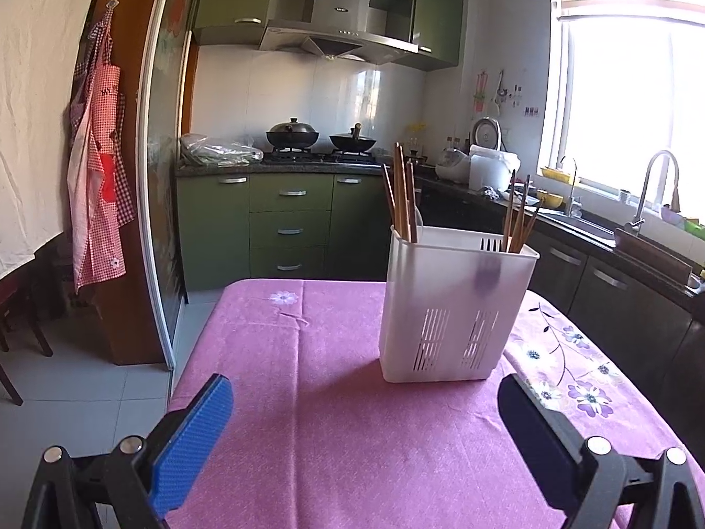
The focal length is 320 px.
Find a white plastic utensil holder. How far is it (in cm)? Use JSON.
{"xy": [455, 312], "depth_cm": 29.8}
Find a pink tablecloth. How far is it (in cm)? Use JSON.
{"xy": [368, 469], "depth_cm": 23.6}
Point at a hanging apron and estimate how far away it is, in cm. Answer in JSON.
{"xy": [99, 196], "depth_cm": 76.8}
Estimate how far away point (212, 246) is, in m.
1.65
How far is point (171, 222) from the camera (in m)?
1.43
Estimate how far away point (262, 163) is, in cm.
161.0
